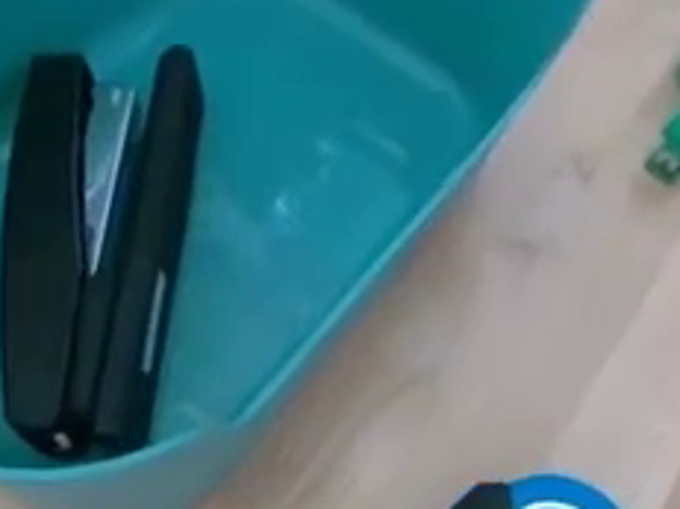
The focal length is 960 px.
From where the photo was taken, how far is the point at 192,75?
38.1cm

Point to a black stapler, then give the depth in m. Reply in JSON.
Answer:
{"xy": [104, 251], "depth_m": 0.345}

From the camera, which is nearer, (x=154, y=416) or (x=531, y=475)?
(x=531, y=475)

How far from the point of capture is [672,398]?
362 millimetres

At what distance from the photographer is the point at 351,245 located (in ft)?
1.266

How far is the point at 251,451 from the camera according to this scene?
13.45 inches

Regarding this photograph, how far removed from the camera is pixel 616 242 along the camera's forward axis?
397mm

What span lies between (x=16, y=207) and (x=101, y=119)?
0.164 ft

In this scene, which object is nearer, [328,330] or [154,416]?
[328,330]

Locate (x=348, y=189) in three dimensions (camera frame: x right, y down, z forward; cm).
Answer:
(0.5, -2.6, 40.0)

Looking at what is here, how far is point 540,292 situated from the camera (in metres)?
0.383

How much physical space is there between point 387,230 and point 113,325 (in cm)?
11.7

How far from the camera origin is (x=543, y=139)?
421 mm

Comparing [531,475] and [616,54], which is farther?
[616,54]

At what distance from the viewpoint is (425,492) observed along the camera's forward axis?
33.7cm

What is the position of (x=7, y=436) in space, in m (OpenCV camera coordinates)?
(-0.109, 0.062, 0.339)

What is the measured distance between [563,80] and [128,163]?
198 millimetres

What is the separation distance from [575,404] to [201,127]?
187mm
